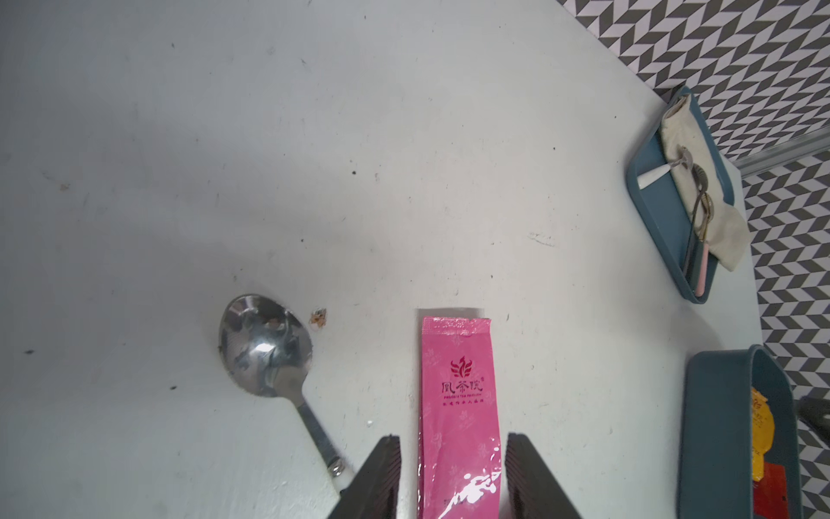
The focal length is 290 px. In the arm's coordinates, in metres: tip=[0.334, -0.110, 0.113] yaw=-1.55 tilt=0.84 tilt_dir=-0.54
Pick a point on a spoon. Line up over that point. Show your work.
Spoon: at (265, 350)
Spot straight below the gripper: (344, 387)
Gap right in the image: about -0.046 m
Gap up in the image: about 0.022 m
Image right, in the arm's axes = (cos(yaw), sin(yaw)) = (cos(-1.55), sin(-1.55)) = (0.021, -1.000)
Image up, in the arm's axes = (-sin(yaw), cos(yaw)) = (1.000, 0.021)
Move = gap right * image right + gap up * image up = -0.046 * (0.021, -1.000) + 0.022 * (1.000, 0.021) = (0.021, 0.046) m
Target = tip + move = (0.334, -0.110) + (0.021, 0.046) = (0.355, -0.064) m
Length of the move = sqrt(0.021^2 + 0.046^2) = 0.051 m
Lined up already (within 0.02 m)? 0.051 >= 0.02, so no
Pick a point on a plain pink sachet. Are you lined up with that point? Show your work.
Plain pink sachet: at (458, 396)
Spot straight below the gripper: (344, 387)
Gap right in the image: about 0.076 m
Gap up in the image: about -0.010 m
Image right, in the arm's axes = (cos(yaw), sin(yaw)) = (cos(-1.55), sin(-1.55)) = (0.021, -1.000)
Image up, in the arm's axes = (-sin(yaw), cos(yaw)) = (1.000, 0.021)
Move = gap right * image right + gap up * image up = 0.076 * (0.021, -1.000) + (-0.010) * (1.000, 0.021) = (-0.008, -0.076) m
Target = tip + move = (0.334, -0.110) + (-0.008, -0.076) = (0.326, -0.186) m
Length of the move = sqrt((-0.008)^2 + (-0.076)^2) = 0.076 m
Lined up (within 0.02 m)? 0.076 >= 0.02, so no
